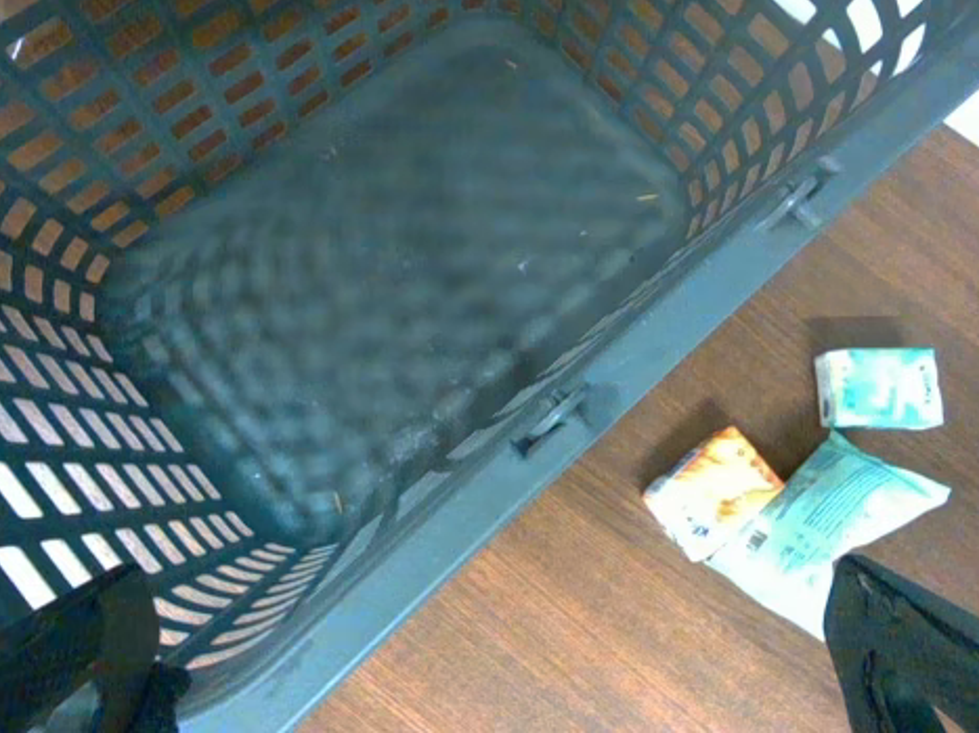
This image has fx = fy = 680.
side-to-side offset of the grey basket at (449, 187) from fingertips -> 3.2 centimetres to the left
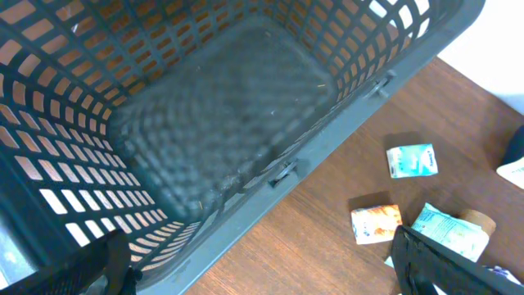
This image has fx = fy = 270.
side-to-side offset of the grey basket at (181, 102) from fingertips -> 12.9 centimetres to the left
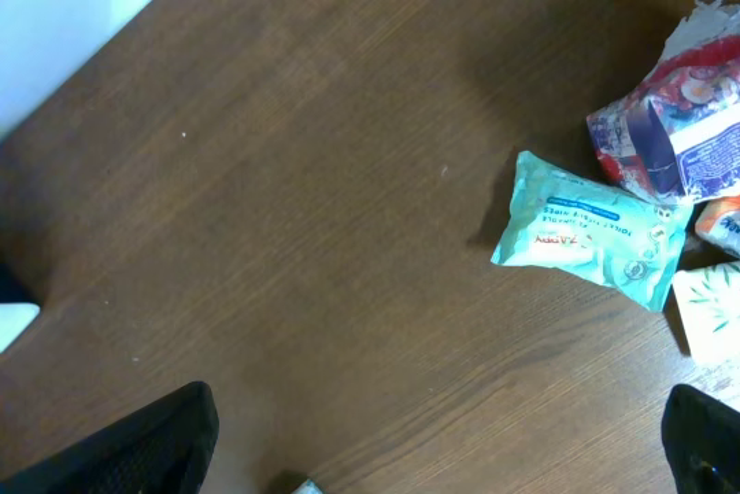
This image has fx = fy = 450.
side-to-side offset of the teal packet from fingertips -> 10.2 centimetres to the right
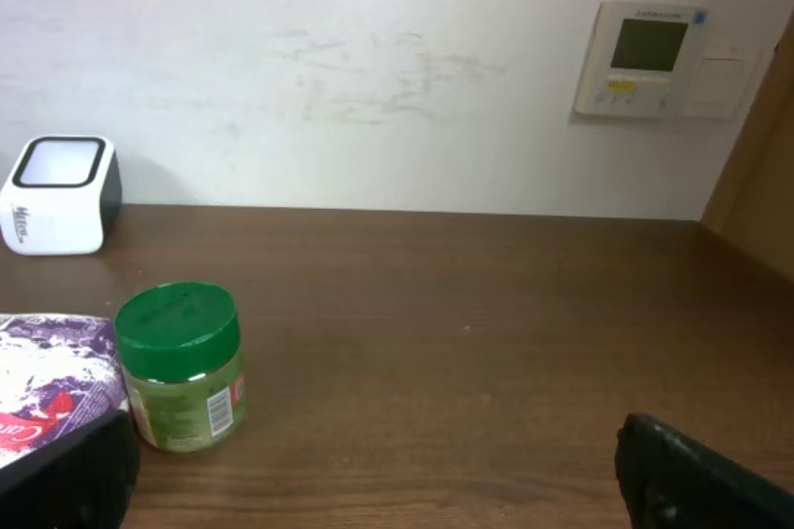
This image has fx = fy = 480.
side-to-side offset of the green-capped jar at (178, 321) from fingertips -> 10.9 centimetres to the left
